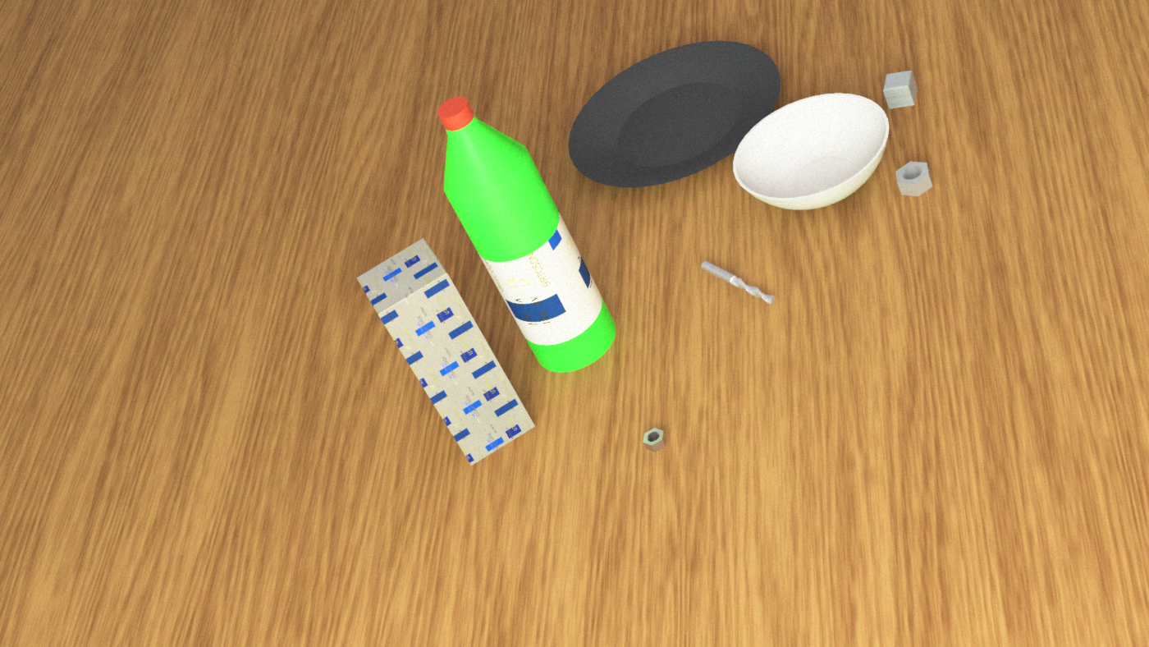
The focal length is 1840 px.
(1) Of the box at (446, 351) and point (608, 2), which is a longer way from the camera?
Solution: point (608, 2)
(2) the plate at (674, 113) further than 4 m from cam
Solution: no
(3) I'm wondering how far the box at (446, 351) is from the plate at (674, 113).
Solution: 0.52 m
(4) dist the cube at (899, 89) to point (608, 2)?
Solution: 0.52 m
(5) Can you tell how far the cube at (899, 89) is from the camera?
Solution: 1.94 m
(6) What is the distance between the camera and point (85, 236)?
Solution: 2.41 m
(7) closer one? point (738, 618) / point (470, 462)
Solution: point (738, 618)
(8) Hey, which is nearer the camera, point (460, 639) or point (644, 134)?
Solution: point (460, 639)
